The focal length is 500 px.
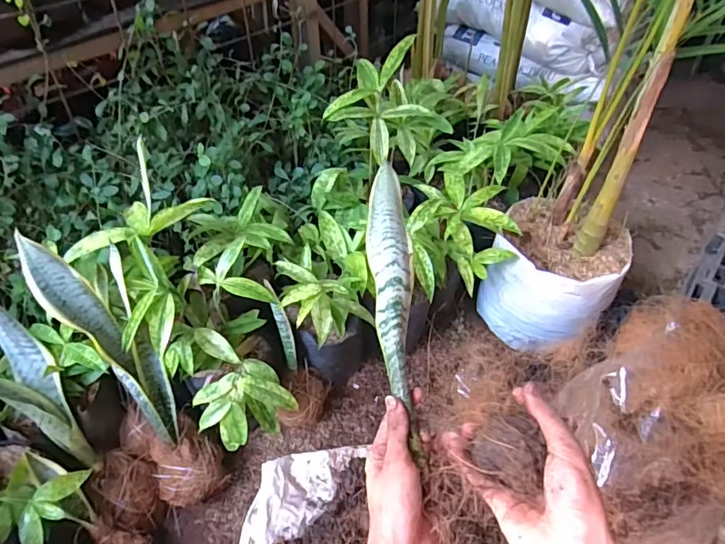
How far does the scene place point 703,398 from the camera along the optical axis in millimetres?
668

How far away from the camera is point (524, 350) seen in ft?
3.14

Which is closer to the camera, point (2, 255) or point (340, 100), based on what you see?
point (2, 255)

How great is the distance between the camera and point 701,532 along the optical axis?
2.031ft

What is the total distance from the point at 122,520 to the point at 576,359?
732 mm

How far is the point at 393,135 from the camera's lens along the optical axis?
103.9 cm

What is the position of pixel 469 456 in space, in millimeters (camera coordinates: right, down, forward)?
(86, 148, 402)

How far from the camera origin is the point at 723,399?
2.106ft

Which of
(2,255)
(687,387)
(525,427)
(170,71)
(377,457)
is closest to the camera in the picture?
(525,427)

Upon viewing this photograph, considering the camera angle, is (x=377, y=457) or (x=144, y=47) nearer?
(x=377, y=457)

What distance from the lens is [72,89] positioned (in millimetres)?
940

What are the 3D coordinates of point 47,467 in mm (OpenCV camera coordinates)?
(-427, 264, 672)

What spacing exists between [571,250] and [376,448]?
2.002 ft

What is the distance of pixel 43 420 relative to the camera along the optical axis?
71.1 centimetres

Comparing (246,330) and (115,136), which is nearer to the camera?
(246,330)

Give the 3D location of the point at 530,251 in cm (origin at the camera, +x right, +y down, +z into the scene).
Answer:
(30.5, -3.7, 90.7)

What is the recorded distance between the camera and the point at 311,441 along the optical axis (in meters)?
0.86

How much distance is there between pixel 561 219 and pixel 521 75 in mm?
756

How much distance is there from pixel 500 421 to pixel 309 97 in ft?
2.90

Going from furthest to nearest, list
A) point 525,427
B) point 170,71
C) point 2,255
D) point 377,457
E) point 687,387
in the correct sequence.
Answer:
1. point 170,71
2. point 2,255
3. point 687,387
4. point 377,457
5. point 525,427

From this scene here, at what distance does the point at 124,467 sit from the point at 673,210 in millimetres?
1365

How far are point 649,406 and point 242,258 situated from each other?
69.3cm

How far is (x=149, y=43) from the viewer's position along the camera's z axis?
38.90 inches
